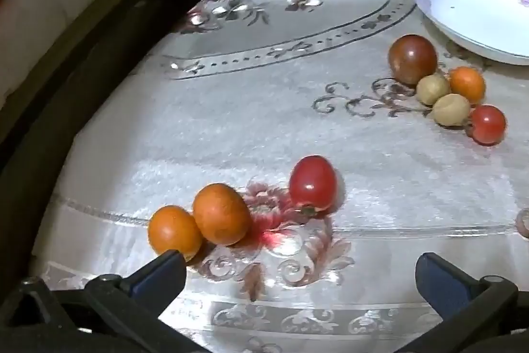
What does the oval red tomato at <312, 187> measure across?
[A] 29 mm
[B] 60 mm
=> [A] 29 mm
